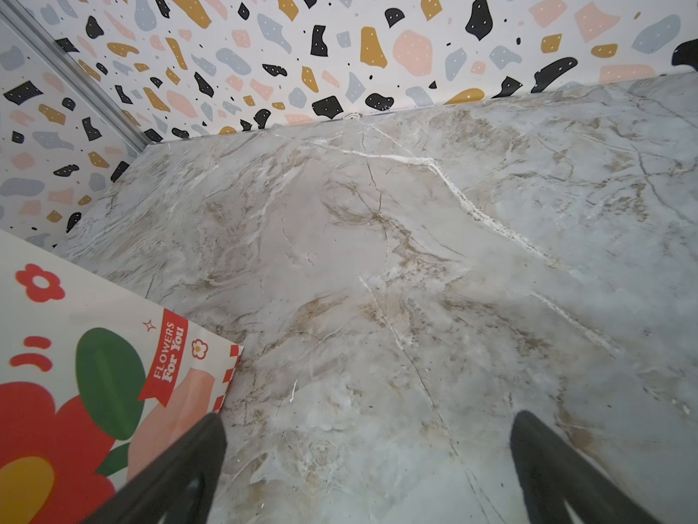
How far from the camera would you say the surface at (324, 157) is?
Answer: 45.1 centimetres.
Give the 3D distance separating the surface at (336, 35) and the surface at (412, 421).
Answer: 47.9 centimetres.
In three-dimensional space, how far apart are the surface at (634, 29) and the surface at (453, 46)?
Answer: 20.0 centimetres.
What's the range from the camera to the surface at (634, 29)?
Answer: 31.0 centimetres.
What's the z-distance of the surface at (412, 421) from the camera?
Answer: 21.8 centimetres.
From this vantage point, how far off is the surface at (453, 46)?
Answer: 38.7 centimetres.
